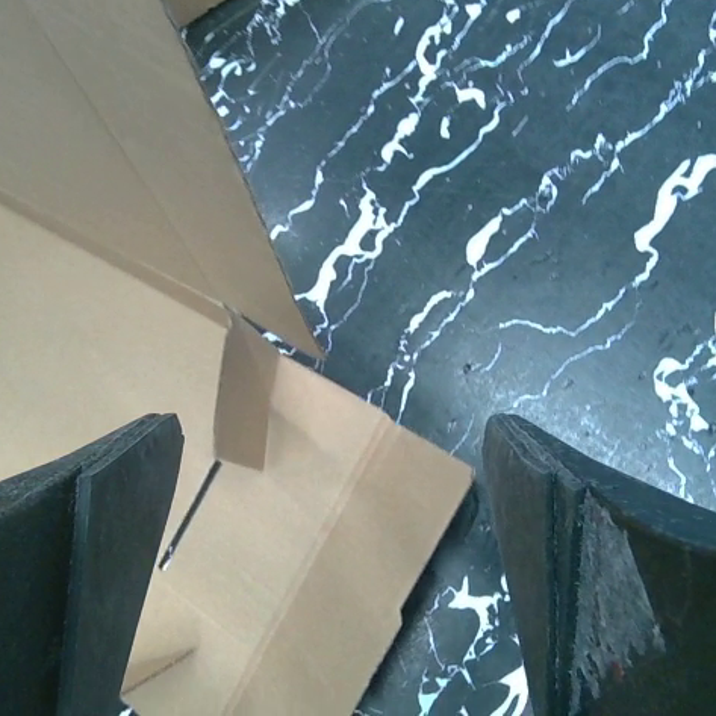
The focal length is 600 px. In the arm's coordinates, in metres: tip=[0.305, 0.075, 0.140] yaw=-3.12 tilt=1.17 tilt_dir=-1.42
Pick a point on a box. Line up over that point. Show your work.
Box: pixel (91, 270)
Going straight down, the gripper lands at: (411, 464)
Gap right in the picture ≈ -0.182 m
Gap up in the picture ≈ 0.115 m
Picture right, in the arm's axes = (cos(yaw), sin(yaw)) = (cos(-3.12), sin(-3.12)) = (-1.000, -0.022)
Picture up, in the arm's axes = (-sin(yaw), cos(yaw)) = (0.022, -1.000)
Move = gap right · picture right + gap up · picture up = -0.182 · (-1.000, -0.022) + 0.115 · (0.022, -1.000) = (0.185, -0.111) m
Target = tip + move = (0.305, 0.075) + (0.185, -0.111) = (0.490, -0.036) m
Length of the move = √(0.185² + (-0.111)²) = 0.216 m
Lined up before the move (within 0.02 m)? 0.216 ≥ 0.02, so no
